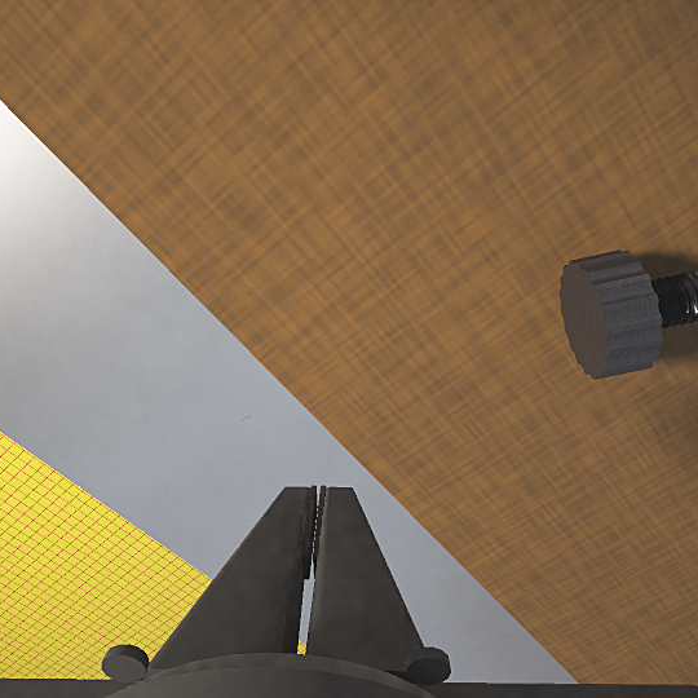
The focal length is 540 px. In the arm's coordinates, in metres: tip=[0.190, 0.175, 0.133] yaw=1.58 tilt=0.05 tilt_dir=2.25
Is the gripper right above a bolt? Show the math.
Bolt: pixel (630, 316)
Going straight down, the gripper lands at: (328, 337)
Gap right in the picture ~ 0.086 m
Gap up in the picture ~ 0.021 m
Picture right, in the arm's axes = (cos(yaw), sin(yaw)) = (cos(1.58), sin(1.58)) = (-0.009, 1.000)
Picture up, in the arm's axes = (-sin(yaw), cos(yaw)) = (-1.000, -0.009)
Move = gap right * picture right + gap up * picture up = 0.086 * (-0.009, 1.000) + 0.021 * (-1.000, -0.009) = (-0.022, 0.086) m
Target = tip + move = (0.190, 0.175) + (-0.022, 0.086) = (0.168, 0.261) m
Distance to move = sqrt((-0.022)**2 + 0.086**2) = 0.089 m
Lined up (within 0.02 m)? 0.089 >= 0.02, so no
